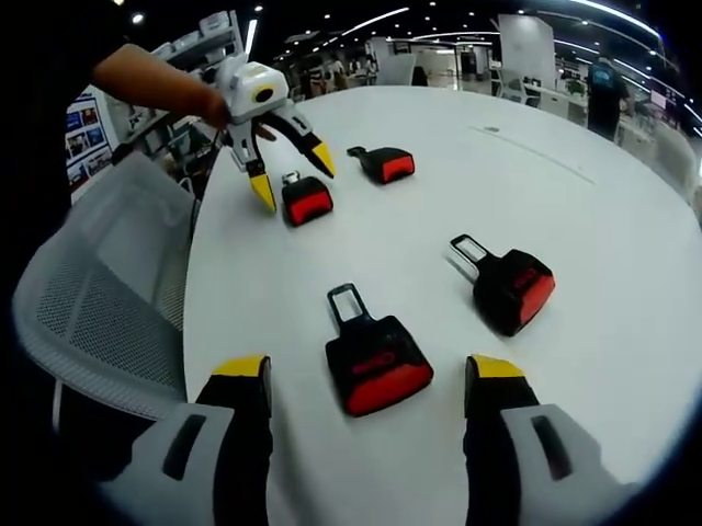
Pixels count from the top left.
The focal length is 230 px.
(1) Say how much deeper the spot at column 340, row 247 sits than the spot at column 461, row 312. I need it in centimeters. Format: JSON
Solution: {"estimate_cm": 6.9}
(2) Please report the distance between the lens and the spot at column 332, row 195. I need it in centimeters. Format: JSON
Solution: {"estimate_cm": 28.4}
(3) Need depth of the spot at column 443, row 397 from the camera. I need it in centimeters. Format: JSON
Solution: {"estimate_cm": 10.9}
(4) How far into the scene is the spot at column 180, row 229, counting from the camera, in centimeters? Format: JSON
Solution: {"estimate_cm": 32.0}
